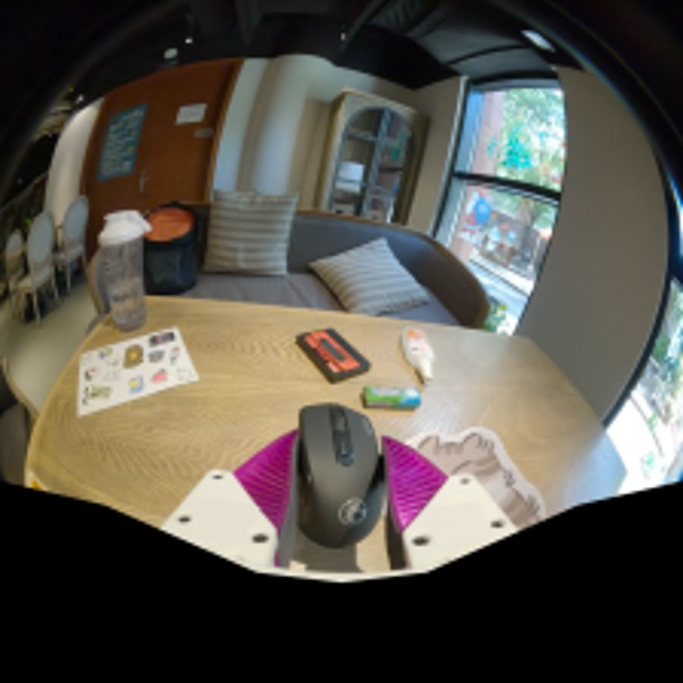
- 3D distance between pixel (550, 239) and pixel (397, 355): 43.0 inches.
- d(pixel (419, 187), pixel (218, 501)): 101.0 inches.
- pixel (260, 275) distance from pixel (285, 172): 59.3 inches.
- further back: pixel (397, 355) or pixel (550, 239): Pixel (550, 239).
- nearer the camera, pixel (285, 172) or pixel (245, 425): Pixel (245, 425).
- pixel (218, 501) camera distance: 3.2 inches.
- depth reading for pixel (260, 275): 50.1 inches.
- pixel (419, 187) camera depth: 81.2 inches.
